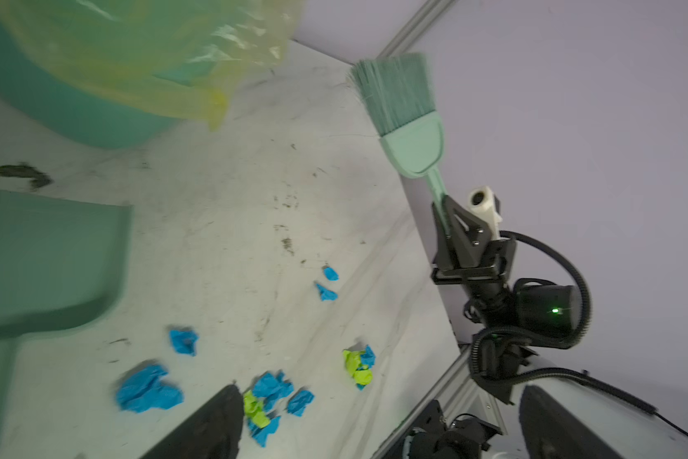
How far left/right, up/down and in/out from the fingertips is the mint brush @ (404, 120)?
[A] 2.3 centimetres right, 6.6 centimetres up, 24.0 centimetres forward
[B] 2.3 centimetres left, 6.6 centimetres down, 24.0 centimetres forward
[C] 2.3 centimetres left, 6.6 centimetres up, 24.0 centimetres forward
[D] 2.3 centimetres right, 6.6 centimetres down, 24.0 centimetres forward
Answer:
A
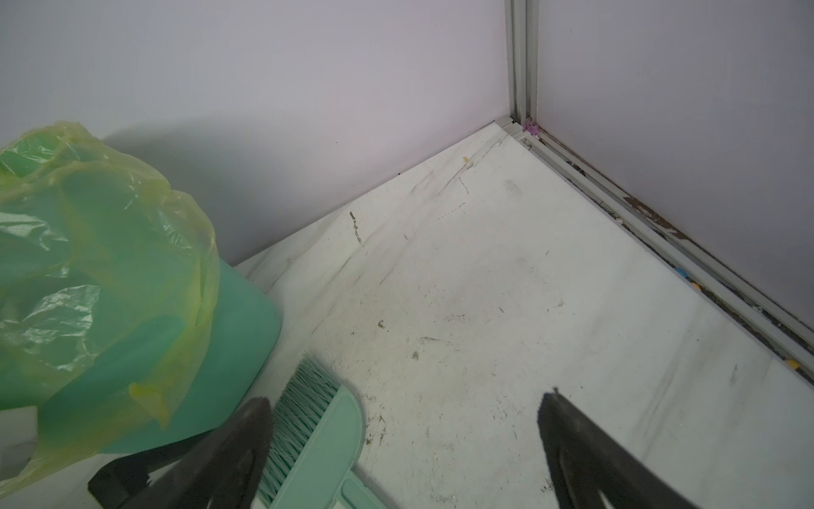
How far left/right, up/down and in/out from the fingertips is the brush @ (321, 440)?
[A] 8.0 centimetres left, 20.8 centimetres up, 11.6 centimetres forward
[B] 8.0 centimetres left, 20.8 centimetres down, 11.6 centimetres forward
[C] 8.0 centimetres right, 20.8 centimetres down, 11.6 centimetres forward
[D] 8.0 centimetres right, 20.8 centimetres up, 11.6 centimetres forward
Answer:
B
